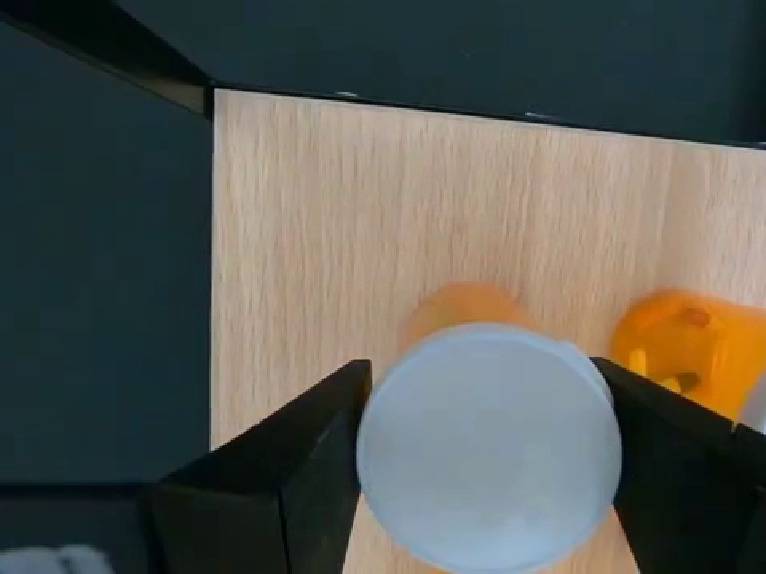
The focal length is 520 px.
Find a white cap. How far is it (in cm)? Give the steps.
Pixel: (489, 448)
Edge pixels: (358, 448), (619, 448)
Apparent size = 619 - 358 = 261 px
Actual size ≈ 4.2 cm
Depth = focal length * actual size / apparent size = 520 * 4.2 / 261 = 8.4 cm
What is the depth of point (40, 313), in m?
0.183
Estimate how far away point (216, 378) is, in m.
0.150
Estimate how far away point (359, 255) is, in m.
0.147
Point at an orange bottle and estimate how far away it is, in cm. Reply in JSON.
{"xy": [701, 343], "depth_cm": 14.5}
